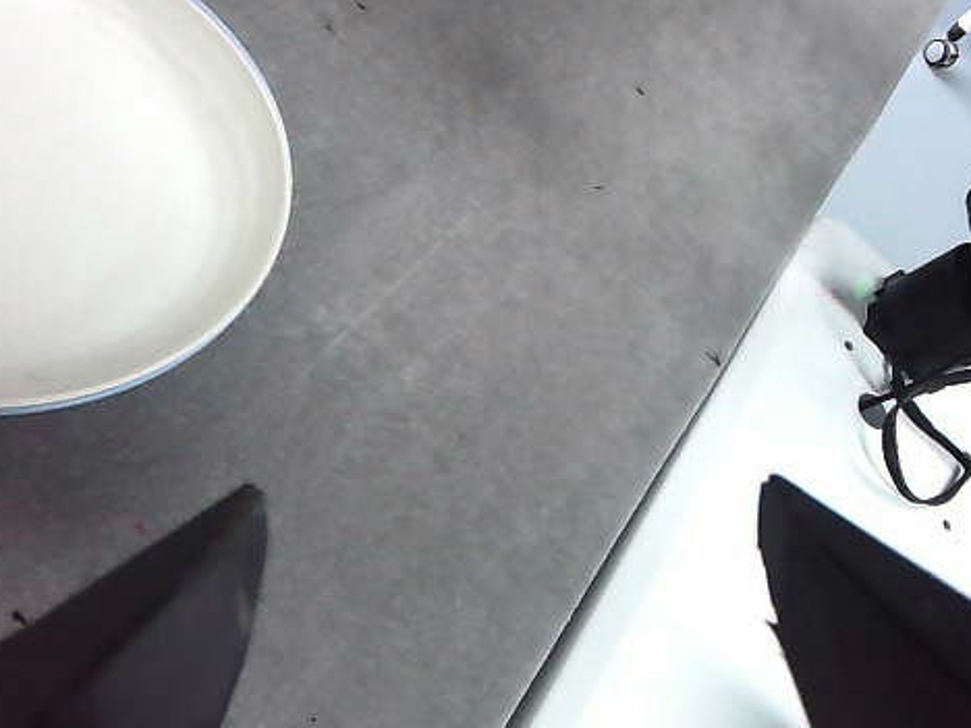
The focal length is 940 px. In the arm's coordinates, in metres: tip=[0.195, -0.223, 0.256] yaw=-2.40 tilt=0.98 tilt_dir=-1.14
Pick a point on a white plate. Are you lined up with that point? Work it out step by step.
White plate: pixel (34, 156)
Going straight down, the gripper lands at: (220, 721)
Error right in the picture ~ -0.098 m
Error up in the picture ~ 0.175 m
Picture right, in the arm's axes = (cos(yaw), sin(yaw)) = (cos(-2.40), sin(-2.40)) = (-0.737, -0.675)
Picture up, in the arm's axes = (-sin(yaw), cos(yaw)) = (0.675, -0.737)
Move = error right * picture right + error up * picture up = -0.098 * (-0.737, -0.675) + 0.175 * (0.675, -0.737) = (0.190, -0.063) m
New position = tip + move = (0.195, -0.223) + (0.190, -0.063) = (0.385, -0.286) m
Distance to move = sqrt(0.190**2 + (-0.063)**2) = 0.200 m
Lined up (within 0.02 m)? 0.200 >= 0.02, so no
